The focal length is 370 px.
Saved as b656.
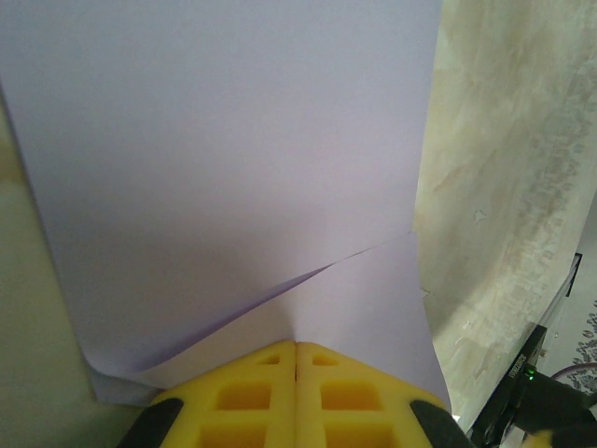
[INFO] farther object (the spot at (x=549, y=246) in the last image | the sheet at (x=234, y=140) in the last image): The spot at (x=549, y=246) in the last image.
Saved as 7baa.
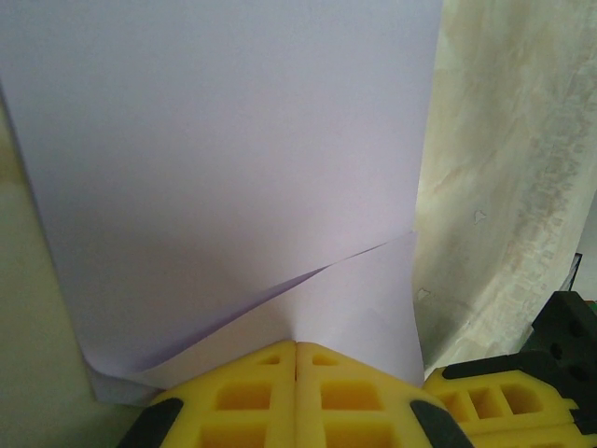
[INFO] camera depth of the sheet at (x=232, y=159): 6.6 cm.
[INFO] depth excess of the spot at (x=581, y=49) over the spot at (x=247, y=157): 15.0 cm.
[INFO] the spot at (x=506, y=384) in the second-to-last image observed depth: 36.1 cm.
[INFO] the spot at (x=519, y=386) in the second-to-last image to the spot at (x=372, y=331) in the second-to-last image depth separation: 25.0 cm.
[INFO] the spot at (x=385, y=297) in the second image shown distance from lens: 12.2 cm.
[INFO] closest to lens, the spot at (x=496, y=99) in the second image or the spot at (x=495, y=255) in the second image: The spot at (x=496, y=99) in the second image.
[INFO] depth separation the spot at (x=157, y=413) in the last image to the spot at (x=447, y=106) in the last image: 5.7 cm.
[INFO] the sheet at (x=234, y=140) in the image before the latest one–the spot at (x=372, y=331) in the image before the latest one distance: 8.3 cm.
